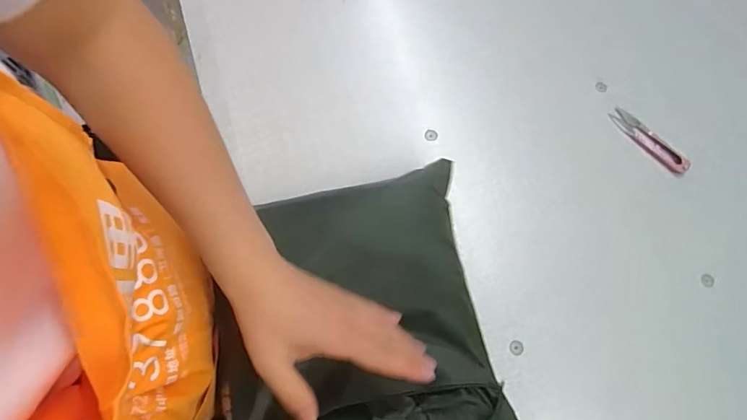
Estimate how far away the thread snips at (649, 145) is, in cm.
53.3
